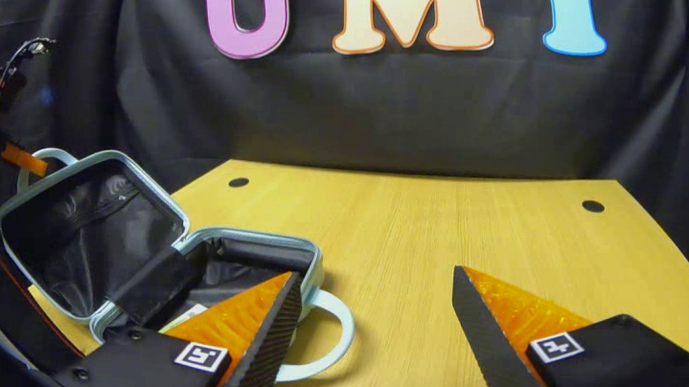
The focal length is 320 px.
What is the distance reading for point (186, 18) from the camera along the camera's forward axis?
65.9cm

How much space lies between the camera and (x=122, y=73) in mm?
782

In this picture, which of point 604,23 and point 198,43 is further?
point 198,43

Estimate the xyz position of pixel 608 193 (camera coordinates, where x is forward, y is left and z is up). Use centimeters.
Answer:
(57.3, -66.5, -3.7)

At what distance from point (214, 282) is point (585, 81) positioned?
0.905 metres

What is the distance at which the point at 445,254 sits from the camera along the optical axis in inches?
19.59

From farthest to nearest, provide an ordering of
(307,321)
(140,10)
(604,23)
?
(140,10)
(604,23)
(307,321)

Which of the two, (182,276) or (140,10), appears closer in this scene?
(182,276)

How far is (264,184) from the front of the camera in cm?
76.1

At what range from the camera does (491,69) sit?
0.578 meters

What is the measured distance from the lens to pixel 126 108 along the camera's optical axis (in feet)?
2.728

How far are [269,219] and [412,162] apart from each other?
37.4 centimetres

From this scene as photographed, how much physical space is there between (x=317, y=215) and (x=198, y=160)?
1.683 feet

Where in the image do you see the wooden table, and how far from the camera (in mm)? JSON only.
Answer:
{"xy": [448, 243], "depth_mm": 521}

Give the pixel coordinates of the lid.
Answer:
[84,229]

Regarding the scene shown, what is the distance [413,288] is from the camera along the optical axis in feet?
1.434

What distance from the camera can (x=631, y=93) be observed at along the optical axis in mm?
501

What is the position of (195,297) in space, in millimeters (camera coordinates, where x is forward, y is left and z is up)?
(395, 220, -182)

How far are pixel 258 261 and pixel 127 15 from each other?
1013 millimetres
